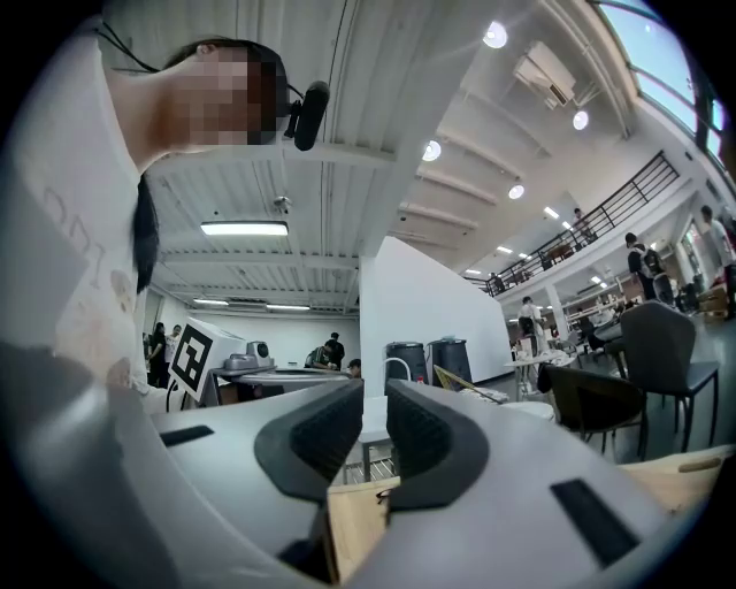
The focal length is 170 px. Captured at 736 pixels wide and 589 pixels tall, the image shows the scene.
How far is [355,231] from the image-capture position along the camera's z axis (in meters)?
2.547

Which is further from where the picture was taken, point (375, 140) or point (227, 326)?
point (227, 326)

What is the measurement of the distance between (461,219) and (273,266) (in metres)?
6.781

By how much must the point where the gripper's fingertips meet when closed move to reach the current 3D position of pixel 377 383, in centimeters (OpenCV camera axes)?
(10.9, 120.1, 215.9)

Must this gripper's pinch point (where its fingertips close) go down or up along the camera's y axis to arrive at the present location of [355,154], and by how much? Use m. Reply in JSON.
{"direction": "up", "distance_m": 1.307}

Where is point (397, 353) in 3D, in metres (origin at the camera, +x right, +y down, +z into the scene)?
(0.403, 0.900, 2.512)

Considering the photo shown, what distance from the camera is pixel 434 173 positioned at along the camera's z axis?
15.024 ft

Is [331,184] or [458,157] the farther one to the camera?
[458,157]

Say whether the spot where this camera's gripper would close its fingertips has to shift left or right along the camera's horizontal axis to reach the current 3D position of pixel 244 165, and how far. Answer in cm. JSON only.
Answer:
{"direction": "left", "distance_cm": 133.5}

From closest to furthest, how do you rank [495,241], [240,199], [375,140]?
[375,140] → [240,199] → [495,241]

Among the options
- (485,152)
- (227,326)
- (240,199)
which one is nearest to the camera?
(240,199)

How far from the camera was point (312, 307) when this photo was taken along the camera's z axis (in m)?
5.069

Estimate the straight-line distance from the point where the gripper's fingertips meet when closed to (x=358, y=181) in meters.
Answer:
2.123

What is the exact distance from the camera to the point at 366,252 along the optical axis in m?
2.672

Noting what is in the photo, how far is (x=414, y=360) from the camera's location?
8.134ft

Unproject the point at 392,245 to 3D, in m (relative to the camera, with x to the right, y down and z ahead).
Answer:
(0.470, -1.016, 3.573)

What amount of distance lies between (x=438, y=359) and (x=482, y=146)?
18.397ft

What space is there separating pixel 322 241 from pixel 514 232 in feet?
21.357

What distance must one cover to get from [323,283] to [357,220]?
2149 millimetres

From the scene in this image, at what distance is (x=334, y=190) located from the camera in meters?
1.852

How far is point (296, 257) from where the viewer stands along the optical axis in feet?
9.485

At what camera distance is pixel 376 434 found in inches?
26.90

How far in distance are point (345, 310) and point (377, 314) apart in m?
2.468

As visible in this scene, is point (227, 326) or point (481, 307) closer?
point (481, 307)

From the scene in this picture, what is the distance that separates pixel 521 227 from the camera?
473.9 centimetres

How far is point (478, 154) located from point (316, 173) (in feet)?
16.536

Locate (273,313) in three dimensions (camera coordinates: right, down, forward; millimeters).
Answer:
(-3077, 624, 5068)
